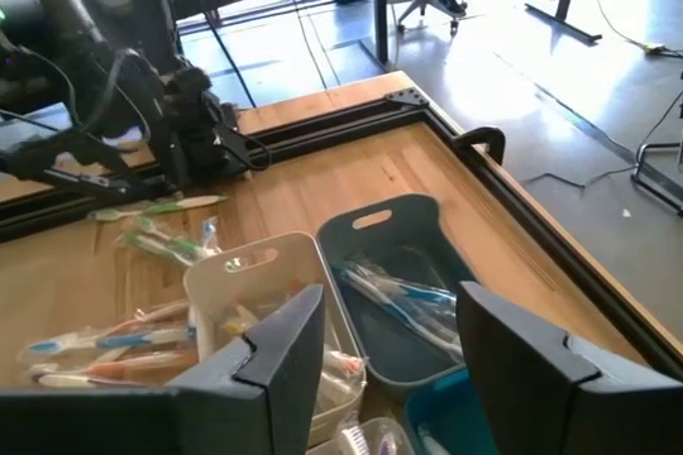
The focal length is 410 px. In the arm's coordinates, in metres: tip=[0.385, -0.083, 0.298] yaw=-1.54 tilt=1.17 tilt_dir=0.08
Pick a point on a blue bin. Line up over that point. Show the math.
Blue bin: pixel (444, 408)
Going straight down, the gripper lands: below the picture
Error right in the picture ≈ 0.032 m
Error up in the picture ≈ 0.078 m
Picture right, in the arm's axes = (cos(yaw), sin(yaw)) = (cos(-1.54), sin(-1.54)) = (0.031, -1.000)
Picture up, in the arm's axes = (-sin(yaw), cos(yaw)) = (1.000, 0.031)
Move = error right * picture right + error up * picture up = 0.032 * (0.031, -1.000) + 0.078 * (1.000, 0.031) = (0.079, -0.030) m
Target = tip + move = (0.385, -0.083) + (0.079, -0.030) = (0.464, -0.113) m
Length of the move = sqrt(0.079^2 + (-0.030)^2) = 0.085 m
Lined up before the move (within 0.02 m)? 0.085 >= 0.02, so no
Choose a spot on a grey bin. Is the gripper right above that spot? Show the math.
Grey bin: pixel (402, 244)
Going straight down, the gripper lands: below the picture
Error right in the picture ≈ 0.011 m
Error up in the picture ≈ 0.279 m
Picture right, in the arm's axes = (cos(yaw), sin(yaw)) = (cos(-1.54), sin(-1.54)) = (0.031, -1.000)
Picture up, in the arm's axes = (-sin(yaw), cos(yaw)) = (1.000, 0.031)
Move = error right * picture right + error up * picture up = 0.011 * (0.031, -1.000) + 0.279 * (1.000, 0.031) = (0.279, -0.002) m
Target = tip + move = (0.385, -0.083) + (0.279, -0.002) = (0.664, -0.085) m
Length of the move = sqrt(0.279^2 + (-0.002)^2) = 0.279 m
Lined up (within 0.02 m)? 0.279 >= 0.02, so no
